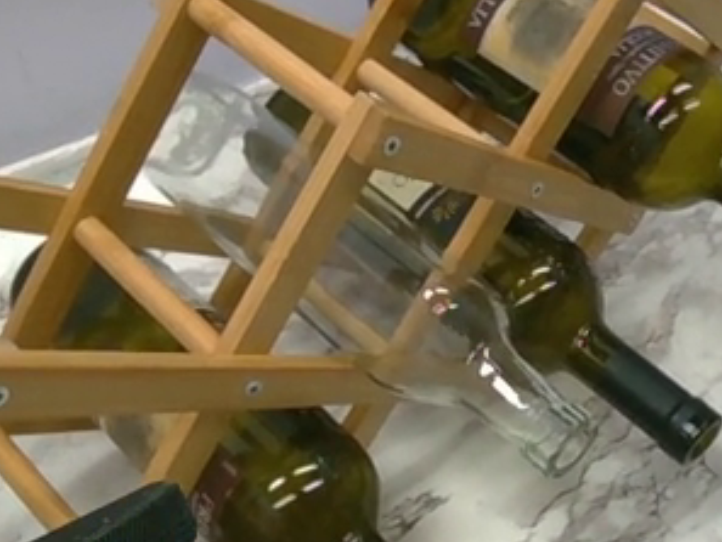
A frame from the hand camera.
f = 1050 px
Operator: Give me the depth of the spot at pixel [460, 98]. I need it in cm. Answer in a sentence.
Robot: The z-distance from the camera to the spot at pixel [460, 98] is 55.0 cm.
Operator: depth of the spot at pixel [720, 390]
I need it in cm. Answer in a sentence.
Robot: The distance from the camera to the spot at pixel [720, 390] is 56.0 cm.
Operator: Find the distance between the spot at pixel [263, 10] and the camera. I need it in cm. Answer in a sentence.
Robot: Seen from the camera, the spot at pixel [263, 10] lies at a depth of 46.8 cm.
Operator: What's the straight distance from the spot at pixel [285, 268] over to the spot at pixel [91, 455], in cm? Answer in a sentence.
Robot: The distance of the spot at pixel [285, 268] from the spot at pixel [91, 455] is about 23.3 cm.
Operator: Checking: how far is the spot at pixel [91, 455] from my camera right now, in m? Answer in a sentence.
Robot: Measured from the camera, the spot at pixel [91, 455] is 0.567 m away.
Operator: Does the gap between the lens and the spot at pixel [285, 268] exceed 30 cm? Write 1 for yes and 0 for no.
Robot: 1
